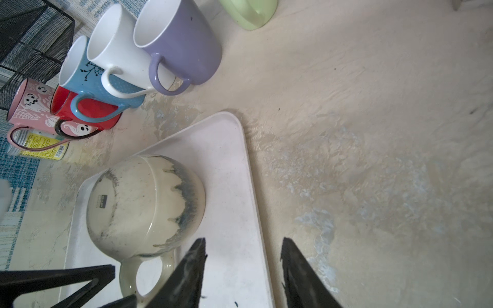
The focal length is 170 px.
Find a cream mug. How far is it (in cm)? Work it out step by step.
Pixel: (146, 207)
Opposite edges: (90, 196), (178, 246)
Apparent span = sqrt((178 - 90)^2 + (246 - 196)^2) = 101 px
Actual span ≈ 9.5 cm
Distance = focal length * actual span / apparent span = 170 * 9.5 / 101 = 16.0 cm
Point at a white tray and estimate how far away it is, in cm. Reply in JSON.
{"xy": [208, 146], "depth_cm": 23.0}
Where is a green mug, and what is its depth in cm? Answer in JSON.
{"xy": [252, 13], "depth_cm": 22.3}
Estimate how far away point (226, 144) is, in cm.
21.6
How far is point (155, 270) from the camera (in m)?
0.222
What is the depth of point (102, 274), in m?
0.162
